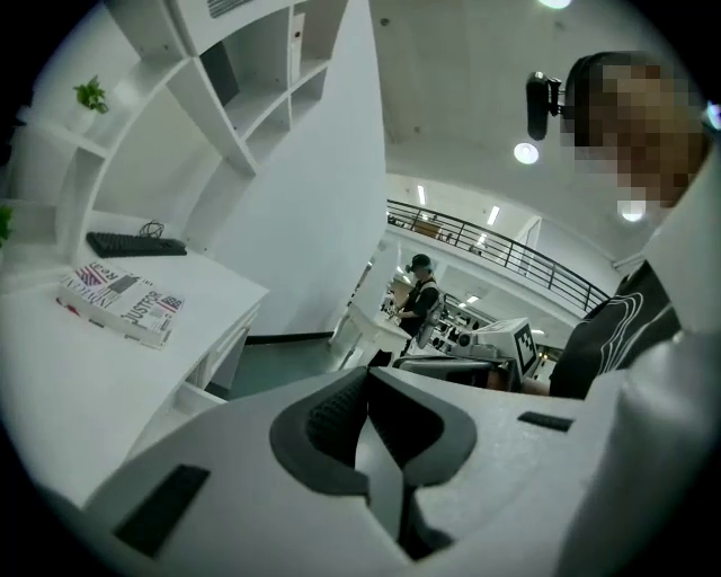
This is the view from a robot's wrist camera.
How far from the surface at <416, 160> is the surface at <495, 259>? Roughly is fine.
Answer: I'd say 369 centimeters.
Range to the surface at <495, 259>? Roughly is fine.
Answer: It's about 356 centimeters away.
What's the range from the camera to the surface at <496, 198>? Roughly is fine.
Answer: 397 centimeters, roughly.
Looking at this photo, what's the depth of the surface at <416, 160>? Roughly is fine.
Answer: About 439 centimeters.
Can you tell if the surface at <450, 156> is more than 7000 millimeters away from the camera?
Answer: No
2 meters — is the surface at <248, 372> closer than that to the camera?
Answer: Yes
